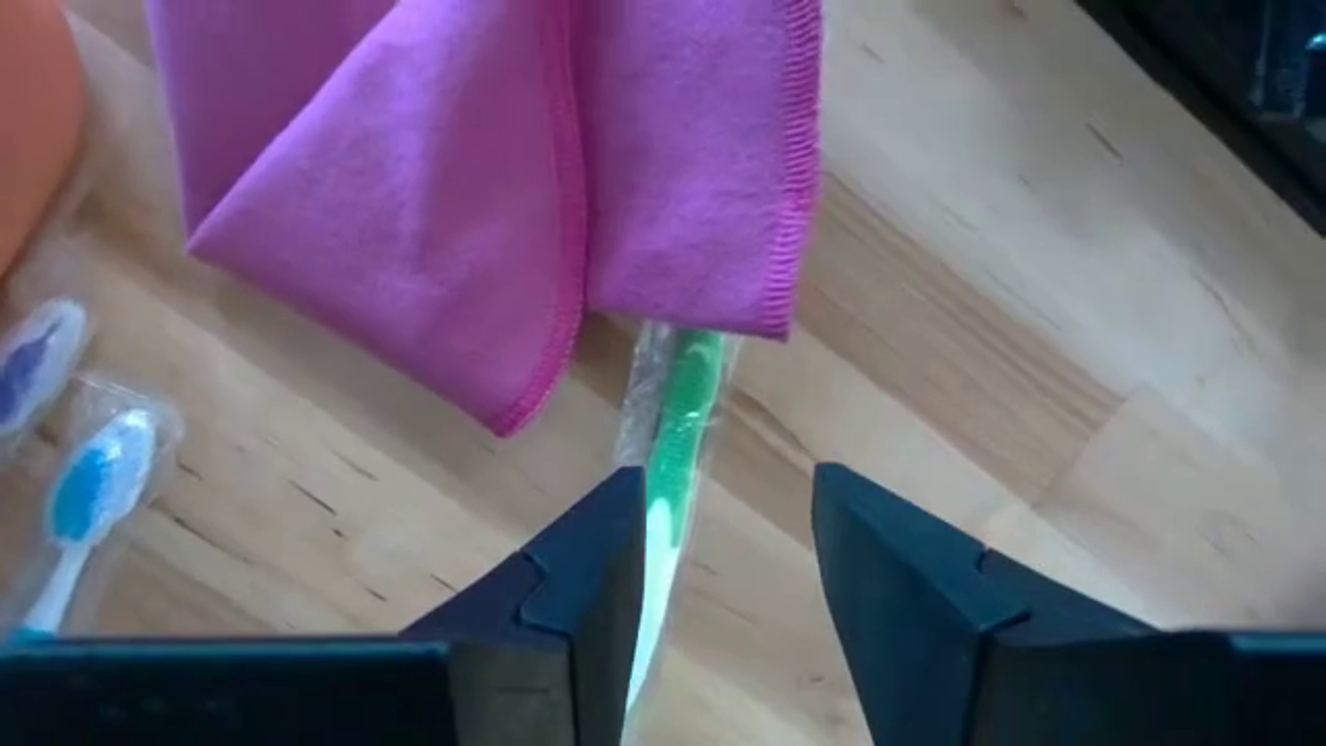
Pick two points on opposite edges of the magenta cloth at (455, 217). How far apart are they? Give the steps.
Real span: about 13.5 cm
Edges: (185, 217), (811, 217)
Span in the image = 811 - 185 = 626 px
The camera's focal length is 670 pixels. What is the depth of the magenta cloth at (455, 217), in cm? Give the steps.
Distance = focal length * real span / span in the image = 670 * 13.5 / 626 = 14.4 cm
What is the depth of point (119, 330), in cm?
15.5
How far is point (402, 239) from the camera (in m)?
0.139
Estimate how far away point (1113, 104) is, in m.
0.157
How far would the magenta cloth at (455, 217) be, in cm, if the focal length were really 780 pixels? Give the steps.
Distance = focal length * real span / span in the image = 780 * 13.5 / 626 = 16.8 cm
